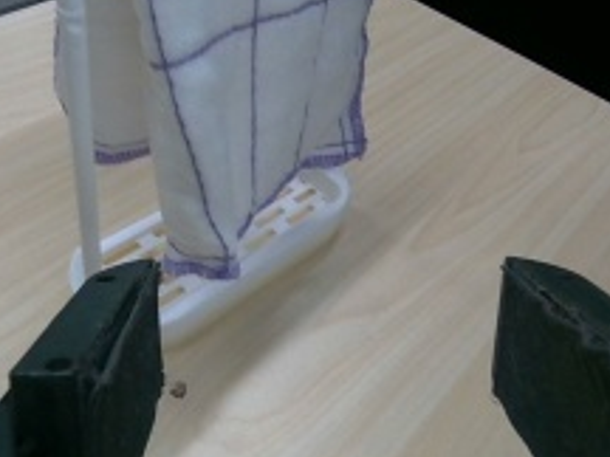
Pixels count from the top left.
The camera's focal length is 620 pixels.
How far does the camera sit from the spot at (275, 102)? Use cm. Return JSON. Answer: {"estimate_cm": 23.3}
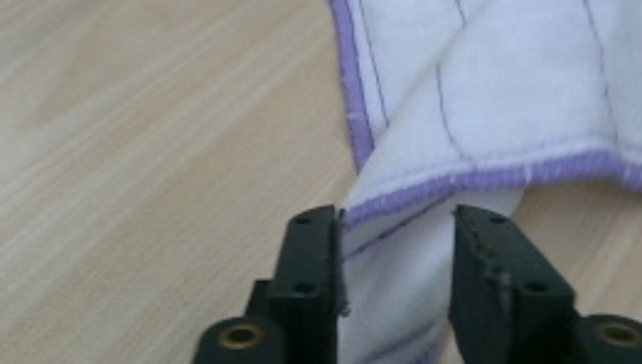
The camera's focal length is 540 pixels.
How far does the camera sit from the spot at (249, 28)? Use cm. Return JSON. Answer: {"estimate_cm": 19.8}
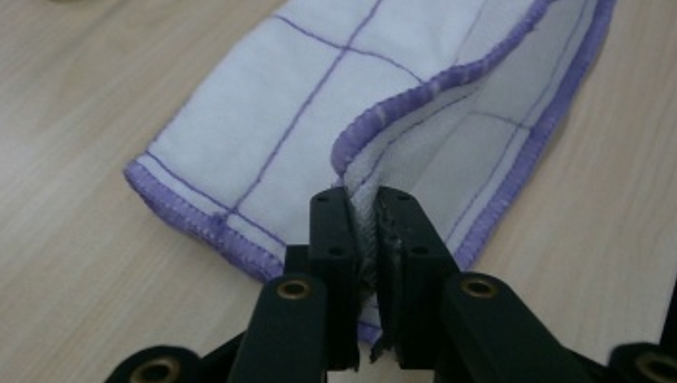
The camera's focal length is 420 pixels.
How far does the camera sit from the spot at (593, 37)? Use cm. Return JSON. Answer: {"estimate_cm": 16.9}
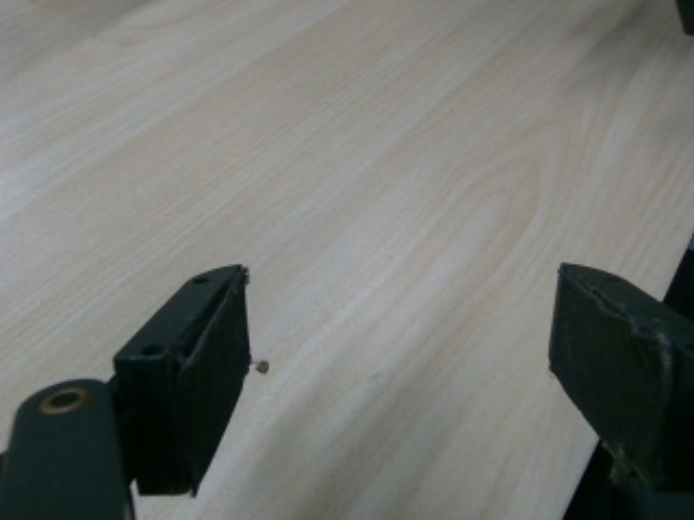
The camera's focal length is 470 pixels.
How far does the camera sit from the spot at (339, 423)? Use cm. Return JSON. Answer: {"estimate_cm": 12.6}
